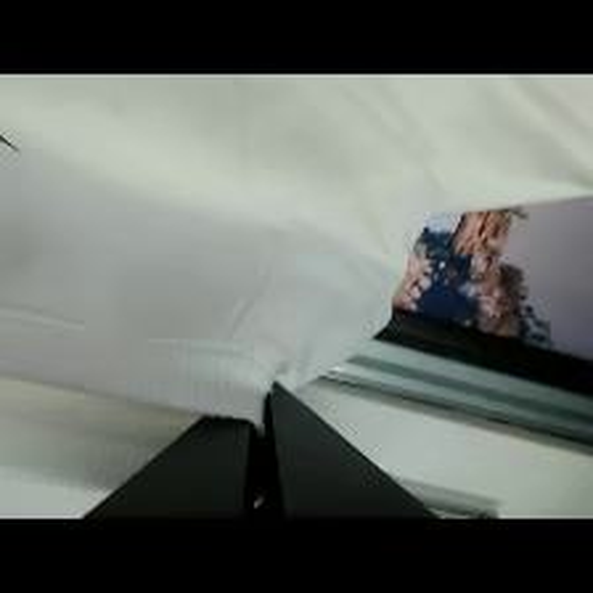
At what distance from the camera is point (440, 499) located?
1.615ft

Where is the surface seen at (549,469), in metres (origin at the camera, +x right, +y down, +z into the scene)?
(0.233, 0.115, 0.484)

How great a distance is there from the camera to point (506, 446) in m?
0.472

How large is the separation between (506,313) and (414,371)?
7.6 cm

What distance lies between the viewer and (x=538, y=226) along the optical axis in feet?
1.291

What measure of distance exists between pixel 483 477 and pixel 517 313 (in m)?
0.144

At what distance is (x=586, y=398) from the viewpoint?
0.456 m

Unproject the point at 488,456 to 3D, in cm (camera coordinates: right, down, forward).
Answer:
(18.1, 10.3, 47.5)

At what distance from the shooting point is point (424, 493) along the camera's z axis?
0.490 m

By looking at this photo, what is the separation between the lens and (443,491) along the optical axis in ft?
1.604

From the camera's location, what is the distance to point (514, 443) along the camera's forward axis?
471 mm

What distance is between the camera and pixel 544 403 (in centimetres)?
45.6

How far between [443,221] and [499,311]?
8.1cm

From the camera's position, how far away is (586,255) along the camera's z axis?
0.405 meters

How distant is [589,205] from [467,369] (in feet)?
0.443

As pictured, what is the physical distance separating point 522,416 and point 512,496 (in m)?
0.078

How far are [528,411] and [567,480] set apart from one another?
3.20 inches

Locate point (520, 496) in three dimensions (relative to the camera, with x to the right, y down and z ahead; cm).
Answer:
(21.4, 13.9, 49.4)
